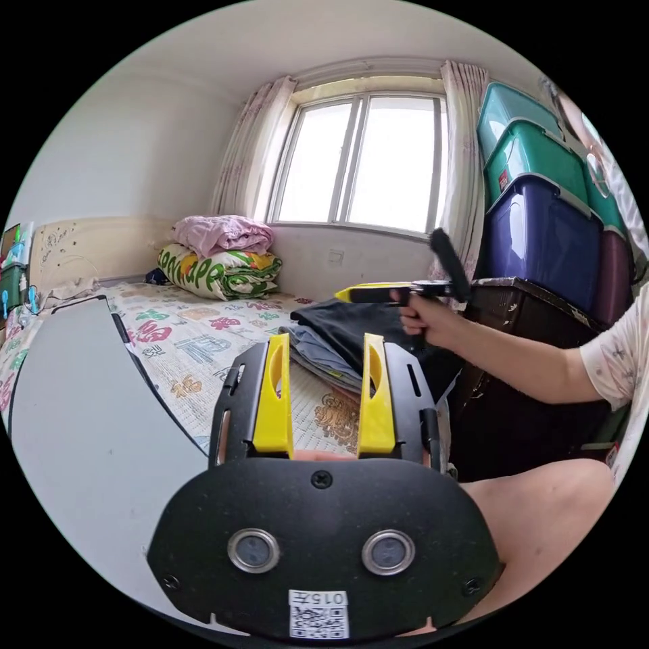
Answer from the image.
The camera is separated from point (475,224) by 0.69 meters.
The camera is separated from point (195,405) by 0.25 meters.
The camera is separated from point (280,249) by 1.41 meters.
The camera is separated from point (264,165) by 1.30 meters.
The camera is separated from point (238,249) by 1.13 meters.
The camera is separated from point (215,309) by 0.84 meters.
